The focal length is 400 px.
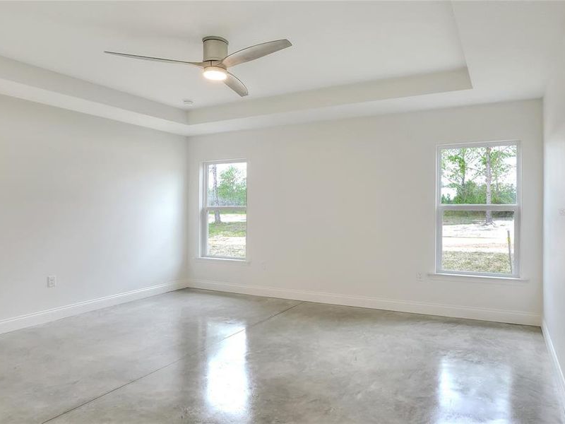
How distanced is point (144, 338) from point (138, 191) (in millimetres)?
2370

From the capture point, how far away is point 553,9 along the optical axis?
2396 mm

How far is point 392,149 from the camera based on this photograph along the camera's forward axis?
16.2 ft

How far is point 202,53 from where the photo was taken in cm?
356

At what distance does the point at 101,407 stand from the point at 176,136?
446cm

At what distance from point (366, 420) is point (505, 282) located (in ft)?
9.21

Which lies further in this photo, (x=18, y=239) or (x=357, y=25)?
(x=18, y=239)

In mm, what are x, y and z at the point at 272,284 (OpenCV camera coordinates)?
(-148, 1038, 5741)

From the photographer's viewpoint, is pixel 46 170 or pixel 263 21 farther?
pixel 46 170

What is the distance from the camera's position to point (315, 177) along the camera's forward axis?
5433 millimetres

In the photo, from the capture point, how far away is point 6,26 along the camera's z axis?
3.01 meters

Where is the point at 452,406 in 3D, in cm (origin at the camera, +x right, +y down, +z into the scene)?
(107, 123, 254)

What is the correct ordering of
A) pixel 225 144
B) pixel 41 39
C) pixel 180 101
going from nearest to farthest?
pixel 41 39, pixel 180 101, pixel 225 144

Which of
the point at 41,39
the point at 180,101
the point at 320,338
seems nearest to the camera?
the point at 41,39

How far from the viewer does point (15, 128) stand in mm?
4126

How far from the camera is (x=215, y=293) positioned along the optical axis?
5943 millimetres

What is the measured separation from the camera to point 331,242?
5319 millimetres

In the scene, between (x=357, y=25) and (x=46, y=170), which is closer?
(x=357, y=25)

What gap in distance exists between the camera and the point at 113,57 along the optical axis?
142 inches

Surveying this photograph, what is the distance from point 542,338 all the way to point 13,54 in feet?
18.1

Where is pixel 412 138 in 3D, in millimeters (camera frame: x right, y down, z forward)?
(1556, -878, 4837)

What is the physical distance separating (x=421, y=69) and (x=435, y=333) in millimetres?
2606

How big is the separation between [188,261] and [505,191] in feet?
15.0
